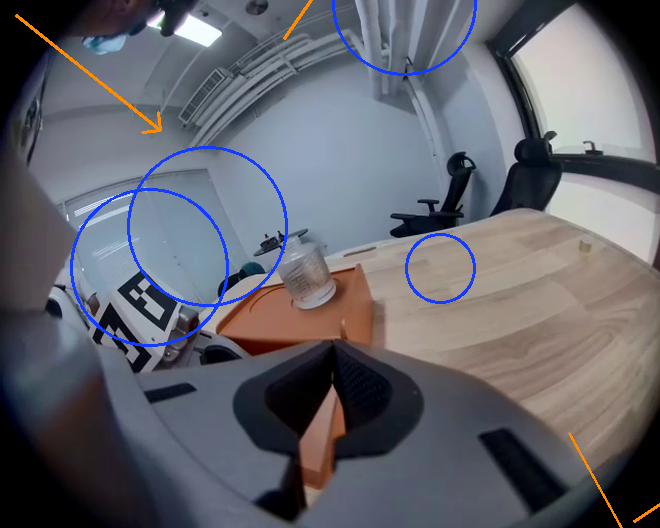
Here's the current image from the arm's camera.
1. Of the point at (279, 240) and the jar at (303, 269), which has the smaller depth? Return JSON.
{"estimate": "jar at (303, 269)"}
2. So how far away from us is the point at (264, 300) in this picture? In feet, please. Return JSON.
{"estimate_ft": 0.9}
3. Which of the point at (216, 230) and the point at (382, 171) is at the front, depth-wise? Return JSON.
{"estimate": "point at (382, 171)"}
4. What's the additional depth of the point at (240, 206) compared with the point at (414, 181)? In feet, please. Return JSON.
{"estimate_ft": 2.0}
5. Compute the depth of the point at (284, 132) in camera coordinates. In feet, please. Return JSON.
{"estimate_ft": 5.6}
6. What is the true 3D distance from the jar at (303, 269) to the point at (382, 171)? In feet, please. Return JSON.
{"estimate_ft": 6.5}
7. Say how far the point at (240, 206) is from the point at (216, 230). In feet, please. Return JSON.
{"estimate_ft": 1.8}
